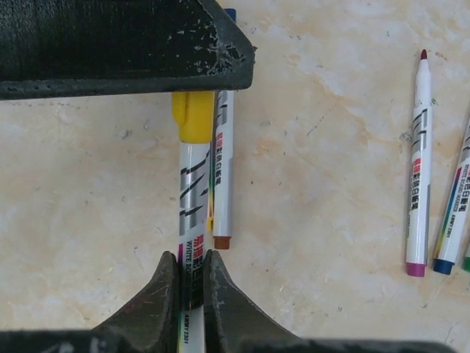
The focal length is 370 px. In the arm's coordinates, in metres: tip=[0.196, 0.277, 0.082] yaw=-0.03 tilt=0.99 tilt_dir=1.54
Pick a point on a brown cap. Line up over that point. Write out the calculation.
Brown cap: pixel (222, 240)
Going straight down, the gripper lands at: (197, 257)
Offset right in the image ≈ 0.014 m
Offset up in the image ≈ 0.009 m
Image right, in the arm's axes = (cos(yaw), sin(yaw)) = (cos(-0.03), sin(-0.03)) = (1.000, -0.030)
Image up, in the arm's axes = (-sin(yaw), cos(yaw)) = (0.030, 1.000)
Move = offset right × image right + offset up × image up = 0.014 × (1.000, -0.030) + 0.009 × (0.030, 1.000) = (0.014, 0.009) m
Goal = tip + move = (0.196, 0.277) + (0.014, 0.009) = (0.210, 0.286) m
Length of the move = √(0.014² + 0.009²) = 0.017 m
Lined up to begin with (within 0.02 m)? 0.017 < 0.02, so yes
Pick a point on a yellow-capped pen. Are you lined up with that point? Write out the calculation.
Yellow-capped pen: pixel (193, 103)
Going straight down, the gripper lands at: (197, 257)
Offset right in the image ≈ -0.001 m
Offset up in the image ≈ 0.054 m
Image right, in the arm's axes = (cos(yaw), sin(yaw)) = (cos(-0.03), sin(-0.03)) = (1.000, -0.030)
Image up, in the arm's axes = (-sin(yaw), cos(yaw)) = (0.030, 1.000)
Move = offset right × image right + offset up × image up = -0.001 × (1.000, -0.030) + 0.054 × (0.030, 1.000) = (0.001, 0.054) m
Goal = tip + move = (0.196, 0.277) + (0.001, 0.054) = (0.197, 0.331) m
Length of the move = √(0.001² + 0.054²) = 0.054 m
Lined up (within 0.02 m)? 0.054 ≥ 0.02, so no
